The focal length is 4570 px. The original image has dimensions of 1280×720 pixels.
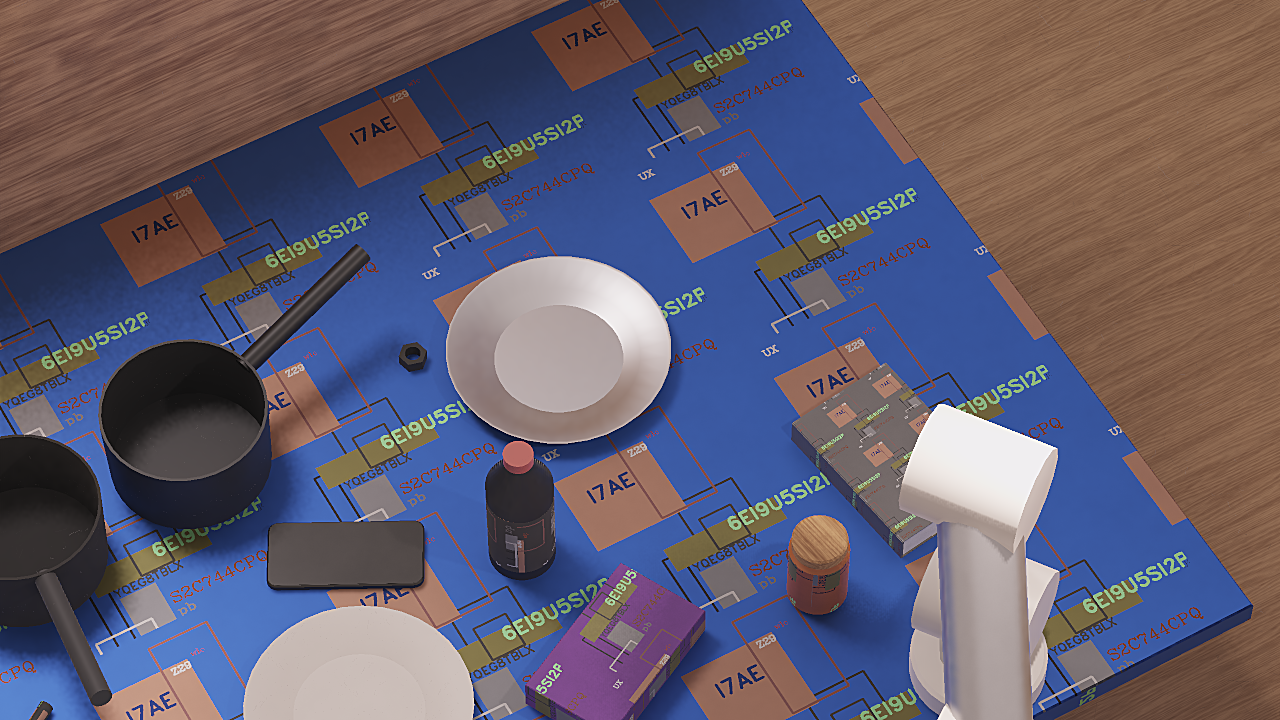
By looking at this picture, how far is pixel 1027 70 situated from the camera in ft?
18.848

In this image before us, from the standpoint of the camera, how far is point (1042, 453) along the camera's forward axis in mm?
4072

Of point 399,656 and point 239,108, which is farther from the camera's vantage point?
point 239,108

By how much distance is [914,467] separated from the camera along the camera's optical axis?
407.5 centimetres

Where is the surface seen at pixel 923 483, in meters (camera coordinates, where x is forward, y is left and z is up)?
(4.076, -0.253, -0.110)

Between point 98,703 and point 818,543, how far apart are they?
2.352 ft

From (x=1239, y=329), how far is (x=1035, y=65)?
18.17 inches

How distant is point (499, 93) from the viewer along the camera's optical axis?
4.910 meters

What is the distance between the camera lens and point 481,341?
472.0cm

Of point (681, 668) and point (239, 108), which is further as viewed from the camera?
point (239, 108)

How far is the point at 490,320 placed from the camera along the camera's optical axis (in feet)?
15.531

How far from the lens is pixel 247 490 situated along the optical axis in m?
4.595

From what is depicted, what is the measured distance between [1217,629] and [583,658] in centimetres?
63.6

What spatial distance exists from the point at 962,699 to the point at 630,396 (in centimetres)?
69.6

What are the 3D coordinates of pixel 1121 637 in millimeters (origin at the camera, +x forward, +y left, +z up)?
(4533, -478, -275)

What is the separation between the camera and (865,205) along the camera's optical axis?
4827mm
